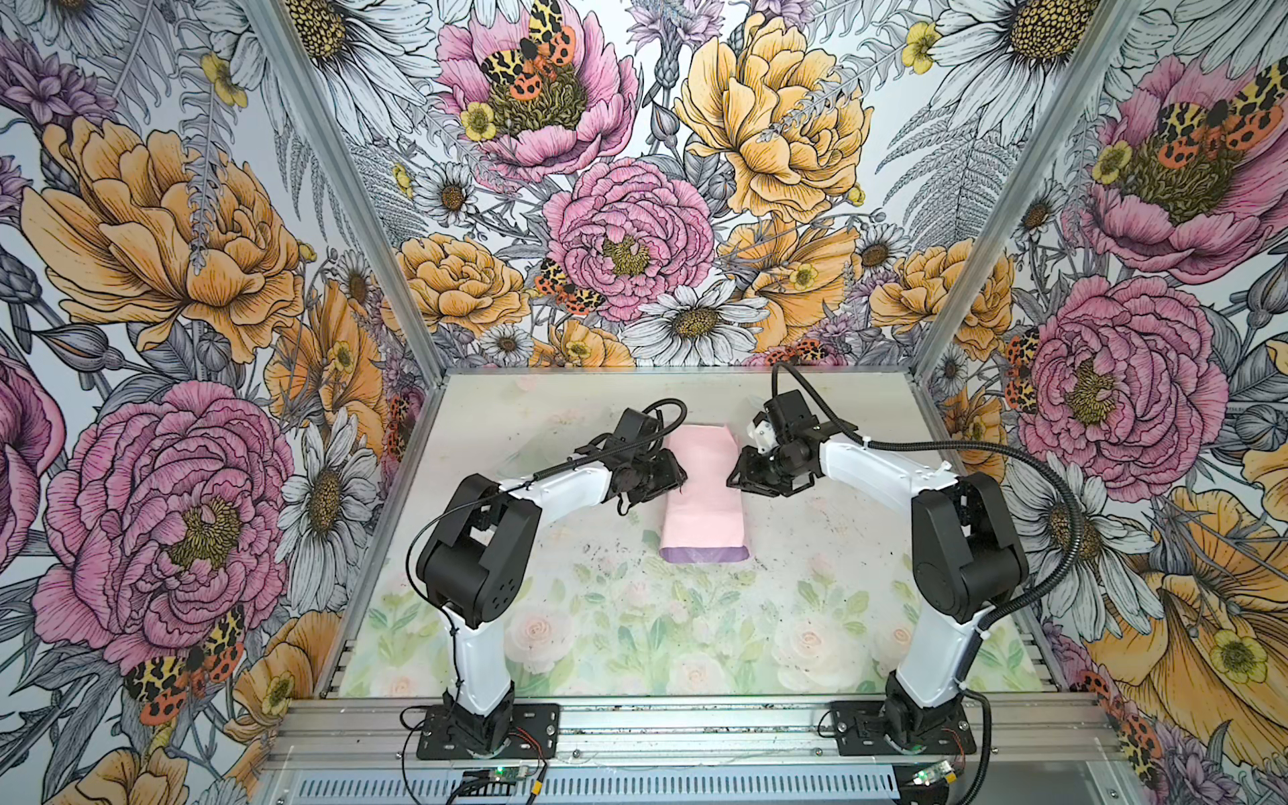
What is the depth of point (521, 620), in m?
0.863
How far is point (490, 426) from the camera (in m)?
1.147
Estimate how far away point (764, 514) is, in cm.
99.2
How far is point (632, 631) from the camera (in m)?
0.848
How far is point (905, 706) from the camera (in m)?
0.662
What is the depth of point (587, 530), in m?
0.974
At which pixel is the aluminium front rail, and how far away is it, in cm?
(1073, 761), 74.8 cm
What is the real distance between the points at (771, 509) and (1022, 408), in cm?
49.9
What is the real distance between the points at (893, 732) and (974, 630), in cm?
27.5
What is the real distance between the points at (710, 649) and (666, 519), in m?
0.221
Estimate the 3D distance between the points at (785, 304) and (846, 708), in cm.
79.3
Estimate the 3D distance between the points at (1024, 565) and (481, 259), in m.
1.039
